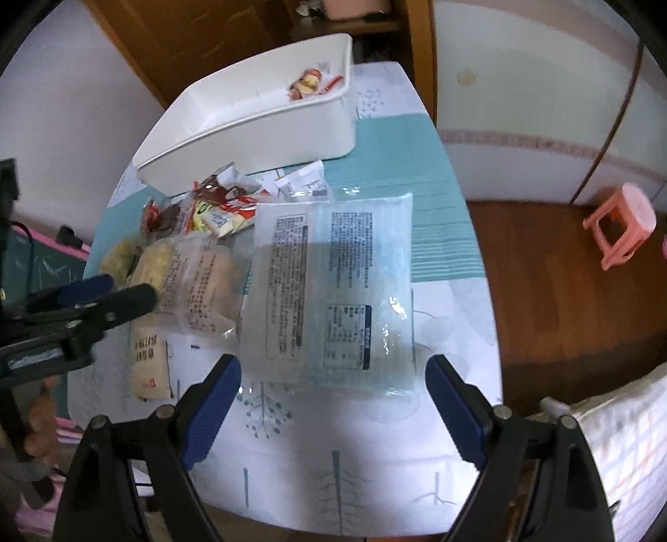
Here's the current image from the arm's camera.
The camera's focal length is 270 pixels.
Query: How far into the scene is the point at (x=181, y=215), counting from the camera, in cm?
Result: 29.2 centimetres
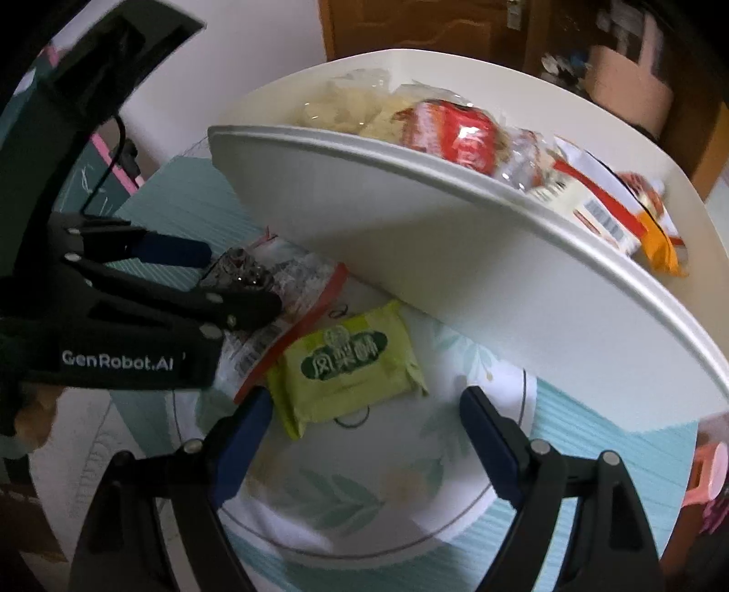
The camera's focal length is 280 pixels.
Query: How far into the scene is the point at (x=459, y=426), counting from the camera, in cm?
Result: 10.7 centimetres
